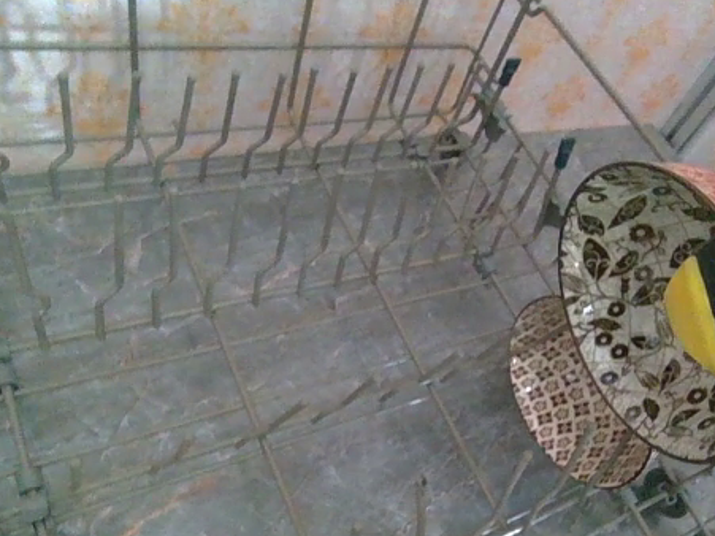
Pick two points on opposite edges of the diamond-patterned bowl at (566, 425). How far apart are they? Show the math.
Physical size: about 11.6 cm
Edge pixels: (517, 320), (618, 486)
Size in the image = sqrt((618 - 517)^2 + (486 - 320)^2) = 194 px
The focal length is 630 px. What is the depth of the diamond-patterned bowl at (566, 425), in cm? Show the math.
Depth = focal length * physical size / size in the image = 630 * 11.6 / 194 = 37.7 cm
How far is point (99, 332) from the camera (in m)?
0.366
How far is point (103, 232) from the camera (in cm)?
41.1
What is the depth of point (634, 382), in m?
0.265
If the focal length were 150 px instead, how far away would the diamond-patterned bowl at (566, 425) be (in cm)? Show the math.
Depth = focal length * physical size / size in the image = 150 * 11.6 / 194 = 9.0 cm
